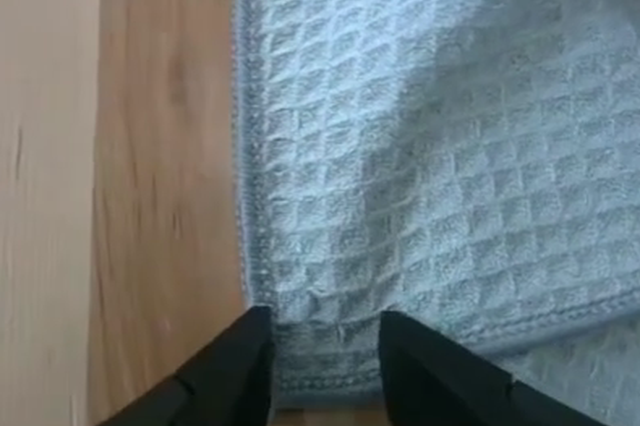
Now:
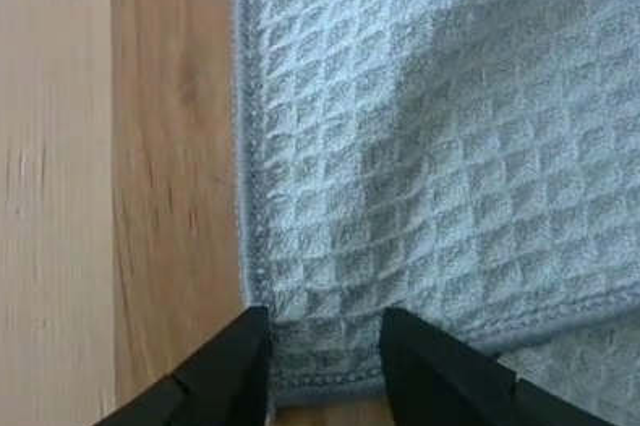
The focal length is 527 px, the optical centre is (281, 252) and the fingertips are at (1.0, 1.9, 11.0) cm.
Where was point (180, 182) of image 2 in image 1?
[165, 180]
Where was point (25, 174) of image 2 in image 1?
out of view
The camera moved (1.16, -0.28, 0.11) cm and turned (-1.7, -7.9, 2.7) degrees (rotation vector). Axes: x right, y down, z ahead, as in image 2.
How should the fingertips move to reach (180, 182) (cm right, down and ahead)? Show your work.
Match in image 1: (165, 180)
Lens distortion: small
Without the rotation = (165, 180) rotated by (1.7, 7.9, -2.7) degrees = (235, 169)
Parallax in x = 235 - 180 = 55 px
Pixels from centre = 235 - 281 = -46 px
Depth = (focal length * move right - pixels from centre * move ahead) / parallax = (527 * 1.16 - (-46) * 0.11) / 55 = (611.32 - (-5.06)) / 55 = 616.38 / 55 = 11.2 cm
Right of the camera = (x - centre x) * depth / focal length = (180 - 281) * 11.2 / 527 = -2.1 cm
Down from the camera = (y - centre y) * depth / focal length = (182 - 252) * 11.2 / 527 = -1.5 cm
Offset = (right, down, depth) - fingertips = (-2.1, -1.5, 11.2) - (1.0, 1.9, 11.0) = (-3.1, -3.4, 0.2) cm
Between the fingers? no
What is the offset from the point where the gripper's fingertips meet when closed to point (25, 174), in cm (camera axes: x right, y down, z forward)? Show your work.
Match in image 1: out of view, so can't triangulate
Estimated depth ≈ 11.5 cm
Right of the camera = (x - centre x) * depth / focal length = (25 - 281) * 11.5 / 527 = -5.6 cm
Down from the camera = (y - centre y) * depth / focal length = (174 - 252) * 11.5 / 527 = -1.7 cm
Offset = (right, down, depth) - fingertips = (-5.6, -1.7, 11.5) - (1.0, 1.9, 11.0) = (-6.6, -3.6, 0.5) cm
Between the fingers? no
